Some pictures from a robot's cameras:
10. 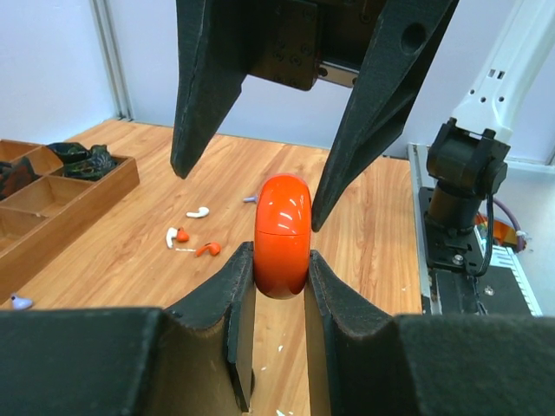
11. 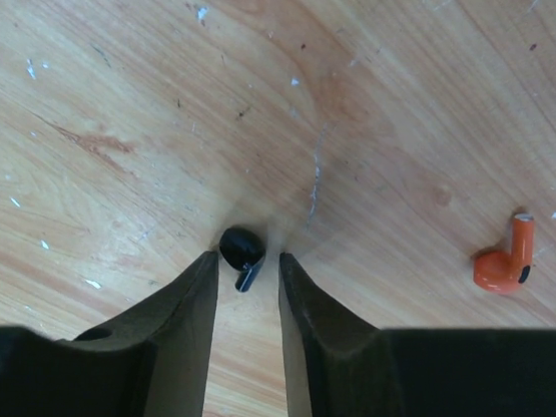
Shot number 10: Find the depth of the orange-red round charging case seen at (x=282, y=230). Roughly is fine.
11 cm
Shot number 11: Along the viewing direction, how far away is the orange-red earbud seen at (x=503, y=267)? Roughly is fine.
14 cm
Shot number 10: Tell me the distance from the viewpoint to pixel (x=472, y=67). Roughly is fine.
65 cm
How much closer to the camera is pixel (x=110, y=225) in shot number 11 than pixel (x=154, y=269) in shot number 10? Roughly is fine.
27 cm
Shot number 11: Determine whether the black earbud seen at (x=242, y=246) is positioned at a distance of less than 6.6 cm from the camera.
nope
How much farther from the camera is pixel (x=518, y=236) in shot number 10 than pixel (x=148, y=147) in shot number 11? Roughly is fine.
36 cm
